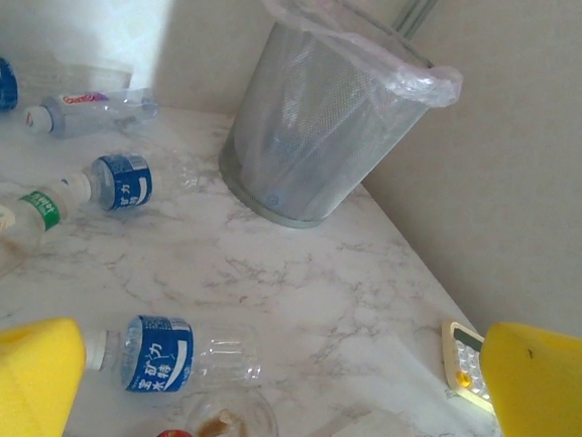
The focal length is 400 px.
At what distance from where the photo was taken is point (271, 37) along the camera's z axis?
0.517 meters

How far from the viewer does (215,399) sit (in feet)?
1.237

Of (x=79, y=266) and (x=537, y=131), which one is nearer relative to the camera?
(x=79, y=266)

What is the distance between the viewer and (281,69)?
19.48 inches

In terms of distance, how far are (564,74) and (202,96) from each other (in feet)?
1.947

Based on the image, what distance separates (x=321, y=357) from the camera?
480 millimetres

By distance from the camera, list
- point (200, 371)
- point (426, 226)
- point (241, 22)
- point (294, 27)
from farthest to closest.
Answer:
point (426, 226), point (241, 22), point (294, 27), point (200, 371)

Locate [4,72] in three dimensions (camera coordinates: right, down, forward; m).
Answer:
(-0.341, -0.174, 0.454)

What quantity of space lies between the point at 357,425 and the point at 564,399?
0.380 metres

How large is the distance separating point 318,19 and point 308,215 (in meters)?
0.283

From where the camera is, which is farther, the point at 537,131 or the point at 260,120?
the point at 537,131

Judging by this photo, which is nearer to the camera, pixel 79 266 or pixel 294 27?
pixel 79 266

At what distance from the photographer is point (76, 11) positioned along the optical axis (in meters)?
0.500

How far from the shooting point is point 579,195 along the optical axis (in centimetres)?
62.3

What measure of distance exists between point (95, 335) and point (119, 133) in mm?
350

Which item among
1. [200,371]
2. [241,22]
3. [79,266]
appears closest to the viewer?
[200,371]

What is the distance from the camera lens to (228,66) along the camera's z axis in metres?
0.682

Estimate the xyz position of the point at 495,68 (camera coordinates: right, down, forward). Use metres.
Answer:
(0.359, -0.264, 0.699)

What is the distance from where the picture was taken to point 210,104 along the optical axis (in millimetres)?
730

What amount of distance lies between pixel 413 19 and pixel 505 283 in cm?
53.1

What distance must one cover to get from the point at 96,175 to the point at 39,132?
0.458ft

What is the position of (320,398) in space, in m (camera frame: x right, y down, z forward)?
(0.032, 0.200, 0.441)

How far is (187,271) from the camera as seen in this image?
0.467m
